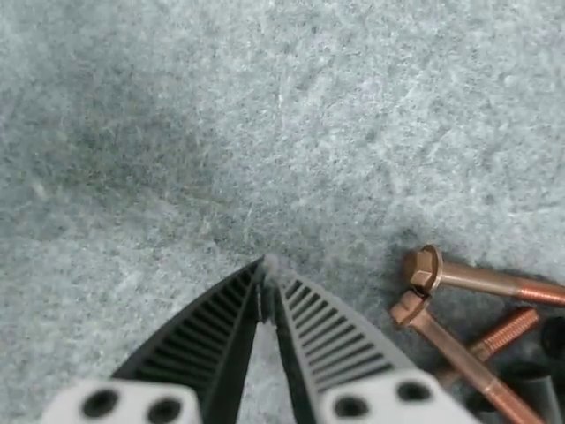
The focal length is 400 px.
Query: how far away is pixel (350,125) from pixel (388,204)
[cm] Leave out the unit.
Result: 3.9
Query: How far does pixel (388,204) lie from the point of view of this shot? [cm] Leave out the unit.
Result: 17.6
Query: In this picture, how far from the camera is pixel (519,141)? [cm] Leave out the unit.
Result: 18.3
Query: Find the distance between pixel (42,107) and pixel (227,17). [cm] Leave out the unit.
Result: 8.9
